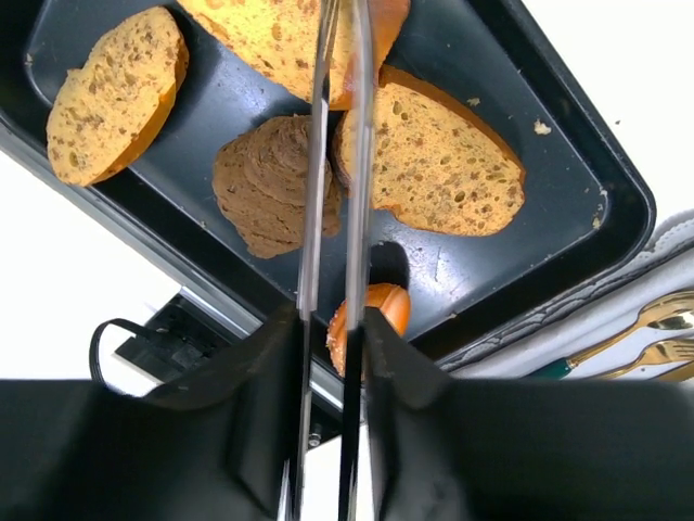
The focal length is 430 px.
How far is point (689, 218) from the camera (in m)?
0.245
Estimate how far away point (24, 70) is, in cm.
24.8
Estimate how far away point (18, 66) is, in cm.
24.6
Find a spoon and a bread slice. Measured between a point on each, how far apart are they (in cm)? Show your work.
Spoon: pixel (670, 312), depth ≈ 27.0 cm
Bread slice: pixel (114, 102), depth ≈ 22.3 cm
Difference in the image plane ≈ 35.0 cm
Depth difference = 27.0 − 22.3 = 4.7 cm
Distance = √(difference in the image plane² + depth difference²) = √(35.0² + 4.7²) = 35.3 cm
